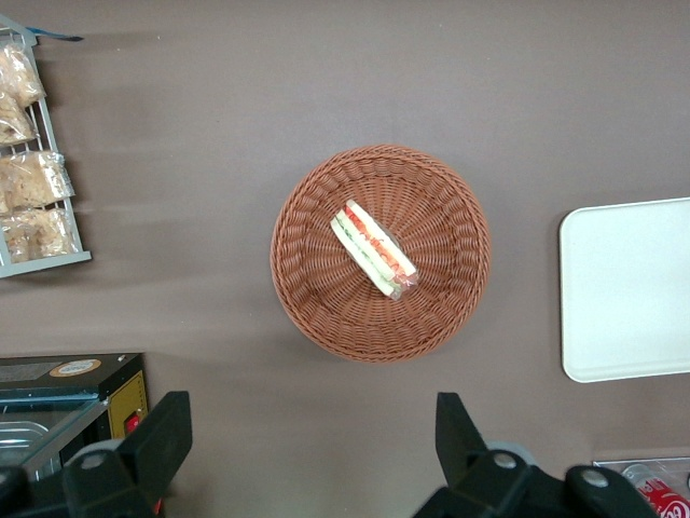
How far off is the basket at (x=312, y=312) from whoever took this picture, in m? 0.594
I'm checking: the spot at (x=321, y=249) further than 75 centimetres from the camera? no
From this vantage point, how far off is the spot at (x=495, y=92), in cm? 57.9
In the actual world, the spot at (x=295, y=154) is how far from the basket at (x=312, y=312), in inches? 8.8
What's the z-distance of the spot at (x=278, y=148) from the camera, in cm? 59.1
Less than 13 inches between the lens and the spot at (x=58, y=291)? no
